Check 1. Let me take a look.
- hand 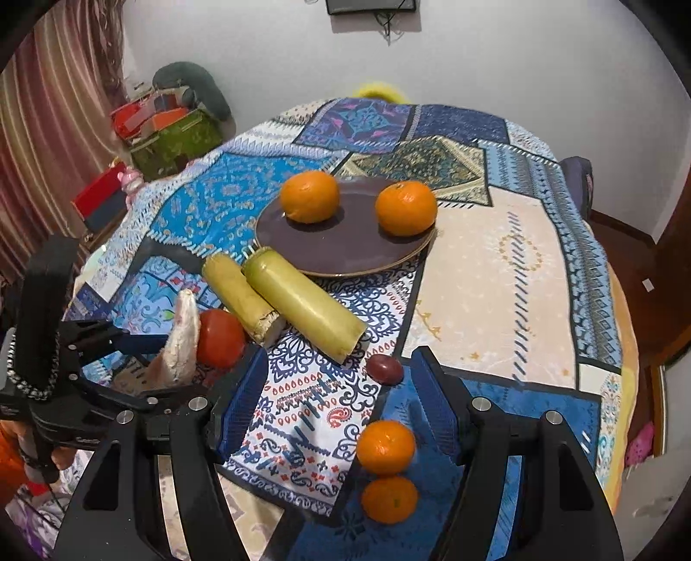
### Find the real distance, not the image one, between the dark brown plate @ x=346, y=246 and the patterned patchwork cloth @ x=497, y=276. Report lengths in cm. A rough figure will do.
16 cm

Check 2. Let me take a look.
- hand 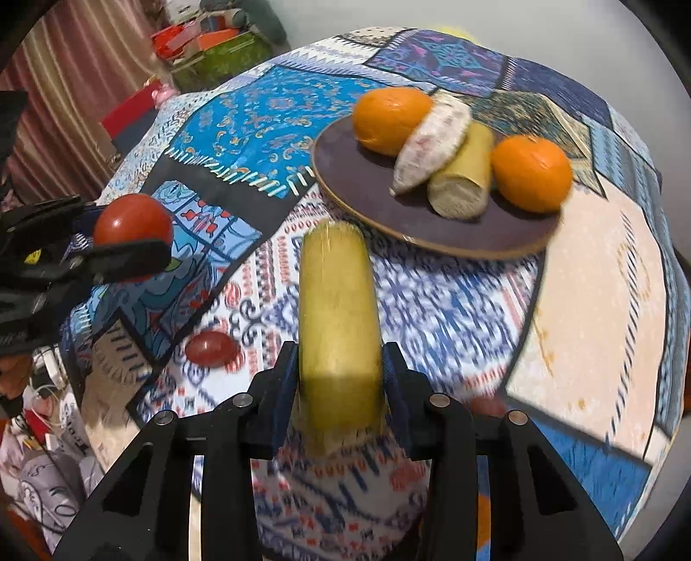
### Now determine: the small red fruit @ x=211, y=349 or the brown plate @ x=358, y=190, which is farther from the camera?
the brown plate

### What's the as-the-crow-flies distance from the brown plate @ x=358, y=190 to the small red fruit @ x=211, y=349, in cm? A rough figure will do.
13 cm

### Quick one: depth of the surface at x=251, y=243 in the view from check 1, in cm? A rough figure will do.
29 cm

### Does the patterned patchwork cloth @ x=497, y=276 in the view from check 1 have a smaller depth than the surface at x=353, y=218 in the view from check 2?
no

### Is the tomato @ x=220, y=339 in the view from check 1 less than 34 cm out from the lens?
yes

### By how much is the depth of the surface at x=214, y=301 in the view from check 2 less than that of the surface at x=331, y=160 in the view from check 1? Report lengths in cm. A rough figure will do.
26 cm

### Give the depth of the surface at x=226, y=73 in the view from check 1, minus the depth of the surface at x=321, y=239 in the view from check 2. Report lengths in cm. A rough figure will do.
95 cm

